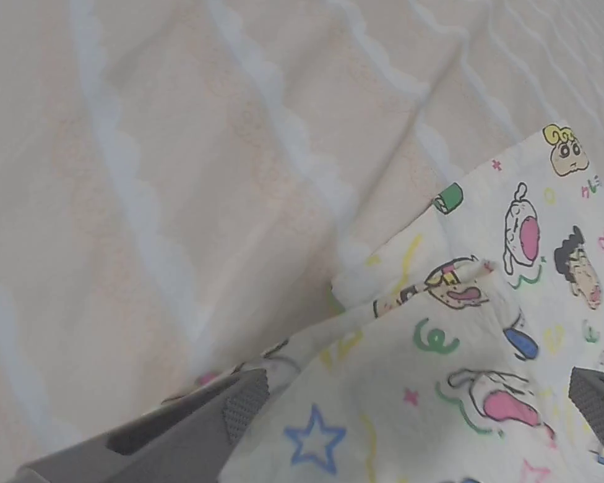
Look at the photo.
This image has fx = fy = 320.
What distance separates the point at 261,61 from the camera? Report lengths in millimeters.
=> 161 mm
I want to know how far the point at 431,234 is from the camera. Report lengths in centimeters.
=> 13.8 cm
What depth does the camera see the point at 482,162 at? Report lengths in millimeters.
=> 171 mm
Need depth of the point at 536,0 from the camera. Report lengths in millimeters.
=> 270 mm
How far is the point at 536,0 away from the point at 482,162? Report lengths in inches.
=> 13.2 in
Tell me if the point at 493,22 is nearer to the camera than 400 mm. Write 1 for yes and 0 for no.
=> 1
